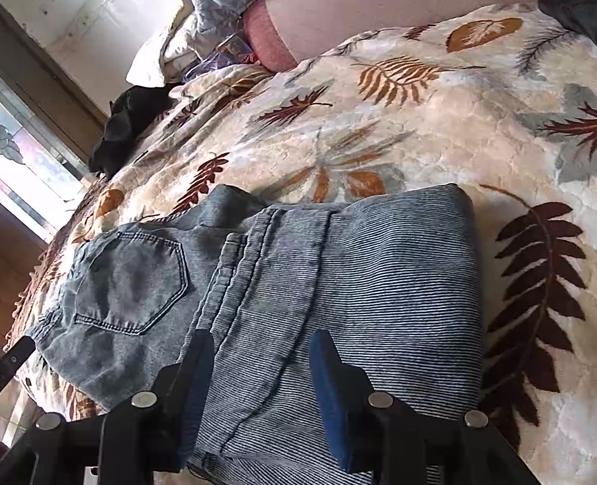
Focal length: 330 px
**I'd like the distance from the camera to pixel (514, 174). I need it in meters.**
0.194 meters.

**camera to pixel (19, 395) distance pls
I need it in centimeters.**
77.3 centimeters.

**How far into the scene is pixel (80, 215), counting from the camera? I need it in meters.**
0.674 meters.

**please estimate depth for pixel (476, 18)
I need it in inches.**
15.5 inches.

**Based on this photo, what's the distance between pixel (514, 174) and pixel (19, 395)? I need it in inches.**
56.4 inches.

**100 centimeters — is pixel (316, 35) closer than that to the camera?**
Yes.

